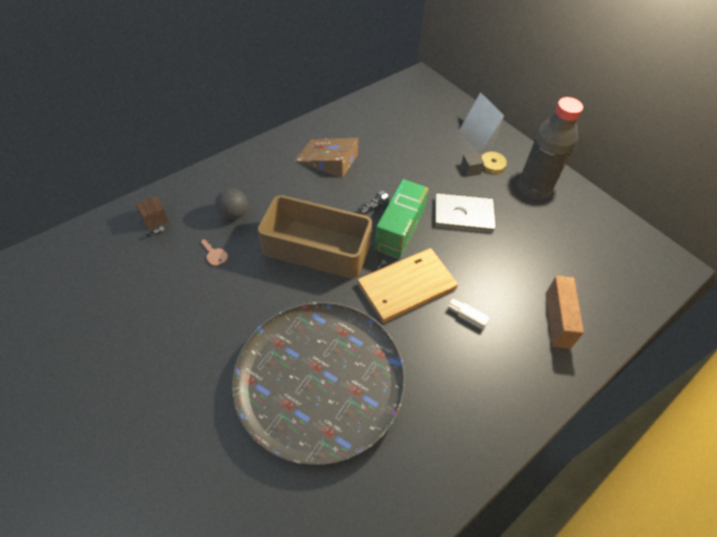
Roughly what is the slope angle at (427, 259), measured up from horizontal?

1 degree

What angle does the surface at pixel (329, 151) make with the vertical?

66 degrees

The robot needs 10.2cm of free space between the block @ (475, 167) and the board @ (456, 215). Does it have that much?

No

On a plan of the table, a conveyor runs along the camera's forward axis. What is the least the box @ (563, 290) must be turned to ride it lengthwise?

3 degrees

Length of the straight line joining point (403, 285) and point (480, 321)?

10.3cm

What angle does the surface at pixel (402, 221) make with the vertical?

89 degrees

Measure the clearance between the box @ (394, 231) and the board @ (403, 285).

0.8cm

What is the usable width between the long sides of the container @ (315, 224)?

6.1cm

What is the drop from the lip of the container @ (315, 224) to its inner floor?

4.3cm

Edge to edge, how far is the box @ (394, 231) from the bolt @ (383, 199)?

1.0cm

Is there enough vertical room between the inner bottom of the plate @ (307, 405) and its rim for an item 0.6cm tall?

Yes

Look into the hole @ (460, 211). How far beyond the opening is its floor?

0.7cm

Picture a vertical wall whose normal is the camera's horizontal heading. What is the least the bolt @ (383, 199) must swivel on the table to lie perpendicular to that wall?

53 degrees

